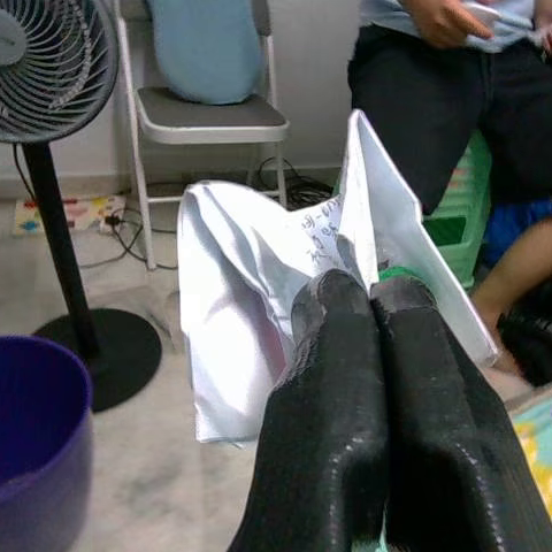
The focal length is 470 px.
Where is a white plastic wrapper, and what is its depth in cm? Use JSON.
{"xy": [248, 253], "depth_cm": 11.8}
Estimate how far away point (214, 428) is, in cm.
10.6
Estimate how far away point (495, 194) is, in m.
1.004
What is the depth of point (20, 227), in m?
1.310
